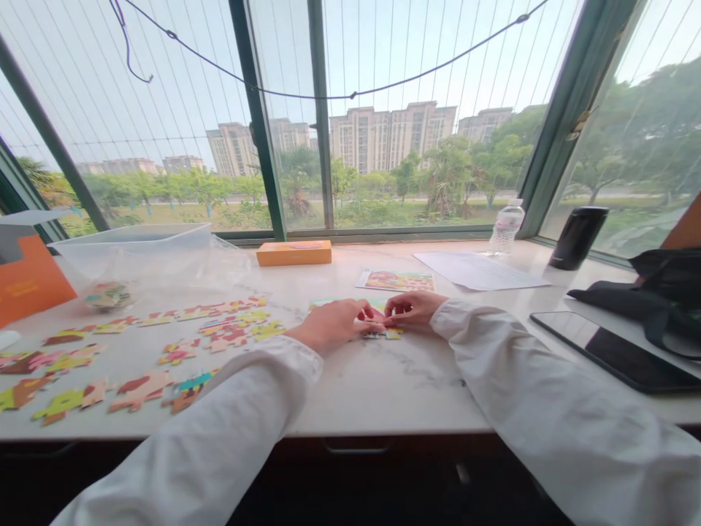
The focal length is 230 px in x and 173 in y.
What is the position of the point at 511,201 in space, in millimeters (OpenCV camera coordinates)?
(469, -241, 708)

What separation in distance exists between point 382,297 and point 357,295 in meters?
0.053

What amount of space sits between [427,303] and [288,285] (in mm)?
328

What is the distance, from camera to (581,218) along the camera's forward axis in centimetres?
61.5

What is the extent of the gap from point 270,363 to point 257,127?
812 millimetres

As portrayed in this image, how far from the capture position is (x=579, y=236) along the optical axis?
62.3 centimetres

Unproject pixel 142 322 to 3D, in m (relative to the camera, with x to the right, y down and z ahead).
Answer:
(-0.399, 0.151, 0.417)

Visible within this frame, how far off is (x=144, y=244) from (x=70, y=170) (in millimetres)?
584

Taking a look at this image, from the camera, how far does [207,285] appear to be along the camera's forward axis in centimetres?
54.1

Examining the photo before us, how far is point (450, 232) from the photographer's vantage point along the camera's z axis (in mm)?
975

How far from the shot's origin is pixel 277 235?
85.4 cm

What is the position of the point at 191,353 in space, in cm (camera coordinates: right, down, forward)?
(-24.1, 18.2, 33.7)

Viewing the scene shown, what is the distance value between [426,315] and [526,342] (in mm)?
124

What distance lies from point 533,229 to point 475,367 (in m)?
0.932

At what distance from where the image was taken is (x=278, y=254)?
0.672m

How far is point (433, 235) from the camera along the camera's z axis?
0.961 m

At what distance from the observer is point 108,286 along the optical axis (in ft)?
1.503

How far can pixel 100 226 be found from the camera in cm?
84.9
